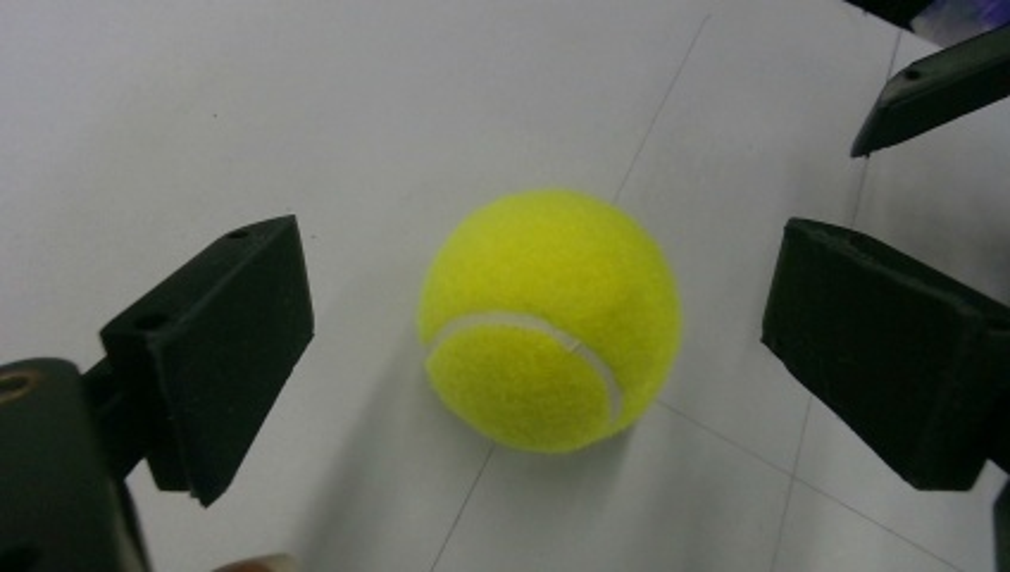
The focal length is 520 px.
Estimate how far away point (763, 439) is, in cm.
17.2
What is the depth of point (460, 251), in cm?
11.7
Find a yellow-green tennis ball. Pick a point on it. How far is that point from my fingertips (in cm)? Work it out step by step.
Where the fingertips would meet: at (527, 263), depth ≈ 10.8 cm
Yellow-green tennis ball: at (549, 320), depth ≈ 10.5 cm
Forward = object depth - fingertip depth = 10.5 - 10.8 = -0.3 cm
Right of the fingertips ≈ 0.4 cm
Down from the fingertips ≈ 1.2 cm
Distance = √(forward² + right² + down²) = √((-0.3)² + 0.4² + 1.2²) = 1.3 cm
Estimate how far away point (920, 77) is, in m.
0.13
